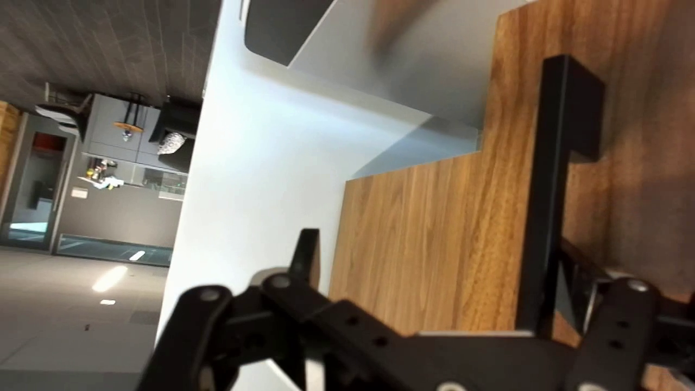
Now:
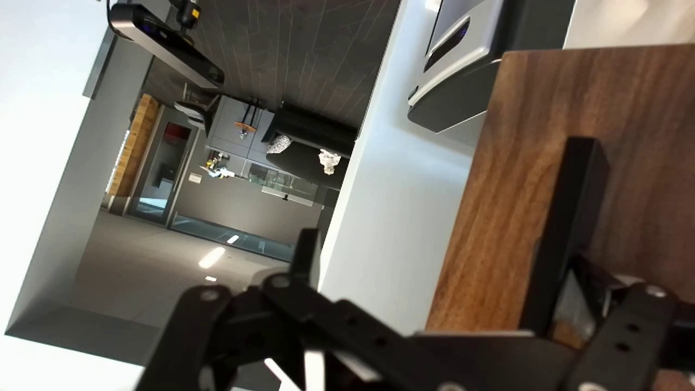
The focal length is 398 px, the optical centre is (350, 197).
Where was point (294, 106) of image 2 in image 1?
[183, 99]
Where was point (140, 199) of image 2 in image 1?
[11, 225]
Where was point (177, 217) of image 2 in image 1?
[64, 240]
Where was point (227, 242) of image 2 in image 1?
[129, 260]
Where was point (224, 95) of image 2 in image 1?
[98, 94]
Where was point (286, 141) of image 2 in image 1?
[179, 139]
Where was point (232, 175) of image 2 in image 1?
[122, 183]
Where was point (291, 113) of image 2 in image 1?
[180, 107]
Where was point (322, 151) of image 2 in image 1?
hidden
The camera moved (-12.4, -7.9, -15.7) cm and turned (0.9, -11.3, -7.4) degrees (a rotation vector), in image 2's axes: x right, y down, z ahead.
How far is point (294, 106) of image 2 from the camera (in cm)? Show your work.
In image 1: (183, 99)
Lens distortion: small
With the camera's turn undone = (183, 99) rotated by (-0.9, 11.3, 7.4) degrees = (282, 96)
Parallax in x = 282 − 294 = -12 px
Pixels from centre = 282 − 350 = -68 px
Depth = (focal length × move right − pixels from centre × move ahead) / parallax = (398 × (-12.4) − (-68) × (-15.7)) / (-12) = (-4935.2 − 1067.6) / (-12) = -6002.8 / (-12) = 500.2 cm
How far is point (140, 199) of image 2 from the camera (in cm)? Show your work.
In image 1: (11, 225)
Lens distortion: small
With the camera's turn undone = (11, 225) rotated by (-0.9, 11.3, 7.4) degrees = (127, 194)
Parallax in x = 127 − 140 = -13 px
Pixels from centre = 127 − 350 = -223 px
Depth = (focal length × move right − pixels from centre × move ahead) / parallax = (398 × (-12.4) − (-223) × (-15.7)) / (-13) = (-4935.2 − 3501.1) / (-13) = -8436.3 / (-13) = 648.9 cm
